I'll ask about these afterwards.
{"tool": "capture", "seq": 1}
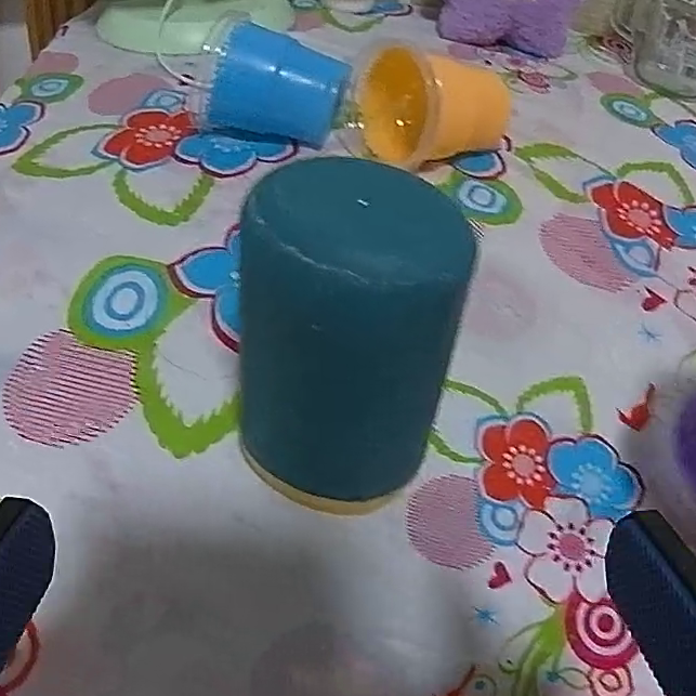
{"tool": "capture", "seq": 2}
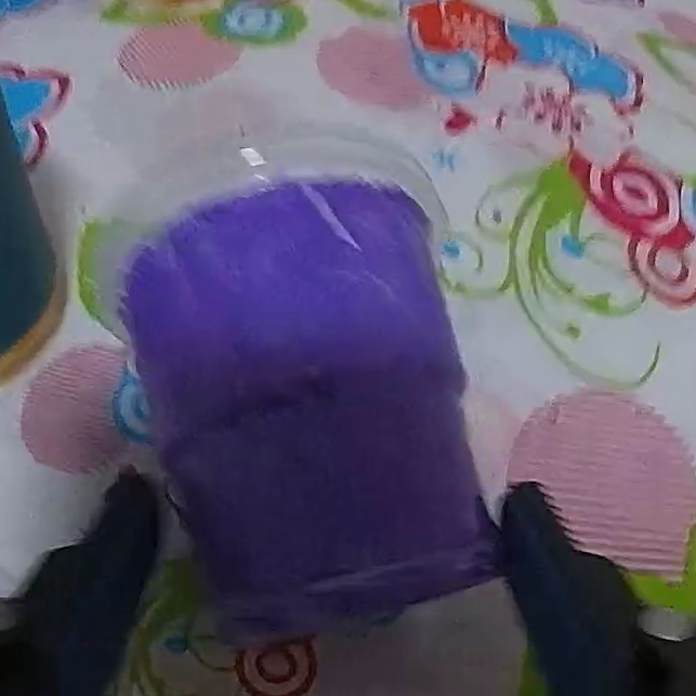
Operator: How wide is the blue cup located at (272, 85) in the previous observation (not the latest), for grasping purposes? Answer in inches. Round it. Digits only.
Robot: 3
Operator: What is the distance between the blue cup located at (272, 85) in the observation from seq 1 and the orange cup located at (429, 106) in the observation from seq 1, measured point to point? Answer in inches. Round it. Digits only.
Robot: 4
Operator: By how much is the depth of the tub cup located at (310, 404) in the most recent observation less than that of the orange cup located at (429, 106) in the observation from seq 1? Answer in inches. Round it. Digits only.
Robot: 9
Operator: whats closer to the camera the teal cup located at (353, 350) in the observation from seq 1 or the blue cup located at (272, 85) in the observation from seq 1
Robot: teal cup
